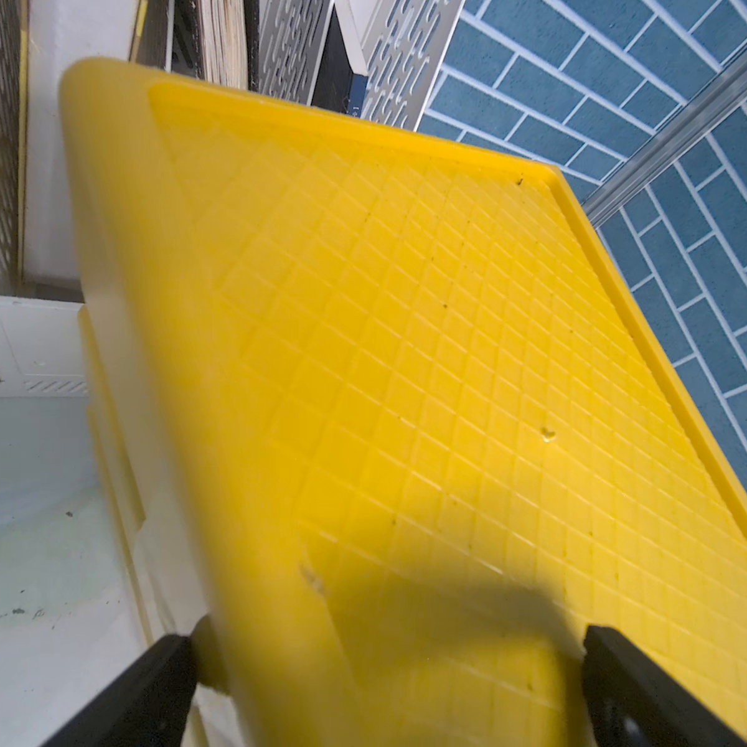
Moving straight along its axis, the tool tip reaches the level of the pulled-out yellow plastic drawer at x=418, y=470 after 1.3 centimeters.
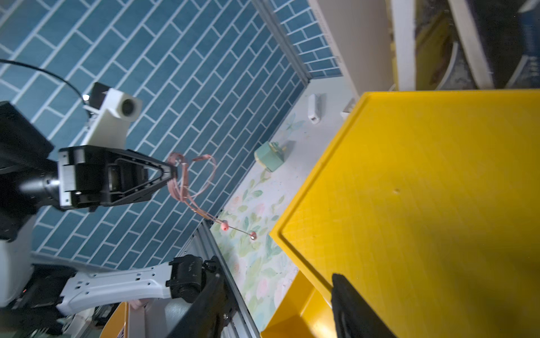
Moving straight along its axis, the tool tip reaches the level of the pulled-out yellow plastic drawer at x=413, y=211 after 5.8 centimeters.
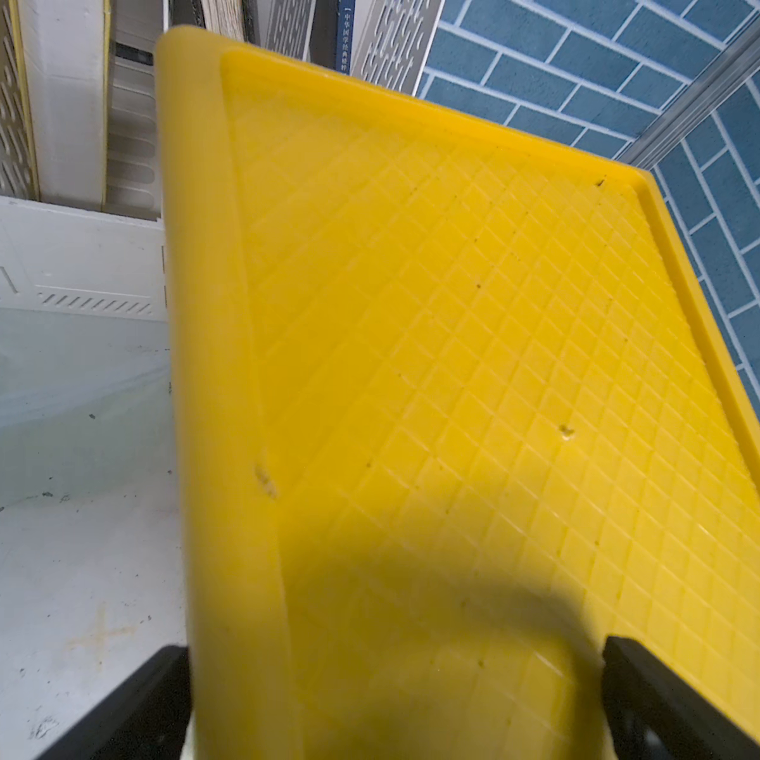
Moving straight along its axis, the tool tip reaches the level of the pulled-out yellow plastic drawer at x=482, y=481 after 1.7 centimeters.
